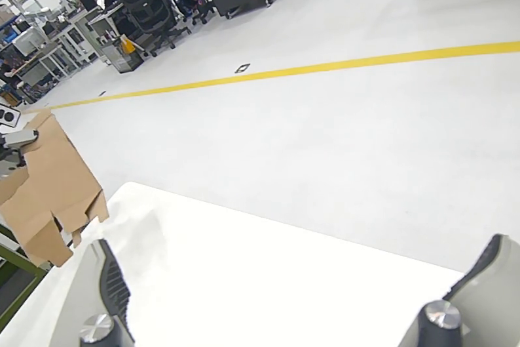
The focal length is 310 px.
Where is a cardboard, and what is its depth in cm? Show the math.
Position in the image: (52, 196)
Opposite edges: (4, 219), (86, 164)
Size in the image = √((86 − 4)² + (219 − 164)²) = 99 px
Actual size ≈ 15.9 cm
Distance = focal length × actual size ÷ size in the image = 310 × 15.9 ÷ 99 = 49.8 cm
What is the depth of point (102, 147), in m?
2.716
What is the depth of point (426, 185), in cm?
116.0
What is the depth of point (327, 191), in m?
1.357
